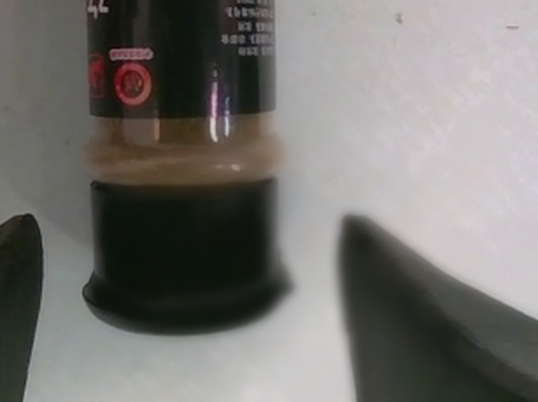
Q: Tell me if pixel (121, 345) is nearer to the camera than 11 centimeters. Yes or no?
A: No
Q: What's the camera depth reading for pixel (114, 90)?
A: 13.2 centimeters
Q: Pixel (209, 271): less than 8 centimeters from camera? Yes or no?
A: No
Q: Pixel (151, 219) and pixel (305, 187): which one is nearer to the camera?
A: Pixel (151, 219)
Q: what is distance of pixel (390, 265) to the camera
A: 11.5 centimeters
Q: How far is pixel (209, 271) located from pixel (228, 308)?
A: 0.8 centimeters
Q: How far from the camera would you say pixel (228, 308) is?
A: 14.1 centimeters
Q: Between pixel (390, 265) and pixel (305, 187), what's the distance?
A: 6.4 centimeters
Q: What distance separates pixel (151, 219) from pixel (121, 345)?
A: 5.3 centimeters
